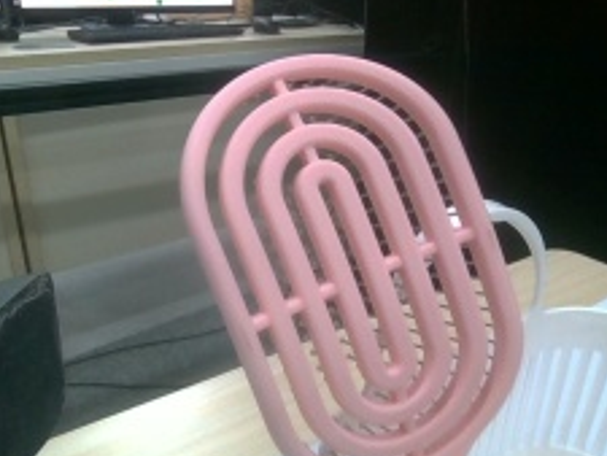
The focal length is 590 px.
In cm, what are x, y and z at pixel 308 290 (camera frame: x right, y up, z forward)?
(0.1, -1.5, 14.1)

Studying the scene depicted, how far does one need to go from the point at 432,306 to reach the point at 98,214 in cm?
130.7

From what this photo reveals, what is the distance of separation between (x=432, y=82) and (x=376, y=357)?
1.306 meters

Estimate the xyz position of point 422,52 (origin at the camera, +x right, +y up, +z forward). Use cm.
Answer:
(25.9, 38.4, 131.5)

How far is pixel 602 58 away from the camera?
1.119 m

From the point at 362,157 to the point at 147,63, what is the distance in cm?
97.3

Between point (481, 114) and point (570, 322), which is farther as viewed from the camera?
point (481, 114)

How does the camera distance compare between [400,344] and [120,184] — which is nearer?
[400,344]

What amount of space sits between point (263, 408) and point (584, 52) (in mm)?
1204

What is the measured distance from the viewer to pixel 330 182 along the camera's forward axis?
0.148 metres

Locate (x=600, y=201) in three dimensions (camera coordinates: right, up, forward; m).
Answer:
(0.576, 0.051, 1.161)

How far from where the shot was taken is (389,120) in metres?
0.152

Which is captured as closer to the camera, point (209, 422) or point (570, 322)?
point (570, 322)

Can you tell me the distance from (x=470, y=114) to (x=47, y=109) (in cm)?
94.2

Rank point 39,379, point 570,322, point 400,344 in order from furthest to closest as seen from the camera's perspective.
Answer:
point 570,322 → point 400,344 → point 39,379

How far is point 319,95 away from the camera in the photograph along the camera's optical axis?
0.150 meters

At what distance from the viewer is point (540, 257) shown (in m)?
0.222

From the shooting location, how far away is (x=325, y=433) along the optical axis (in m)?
0.145

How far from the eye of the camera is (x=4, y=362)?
7.4cm

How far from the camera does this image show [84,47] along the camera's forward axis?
1.257 metres

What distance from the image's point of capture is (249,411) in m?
0.354

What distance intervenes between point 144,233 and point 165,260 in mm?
117

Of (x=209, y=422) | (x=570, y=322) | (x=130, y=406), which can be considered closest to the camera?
(x=570, y=322)
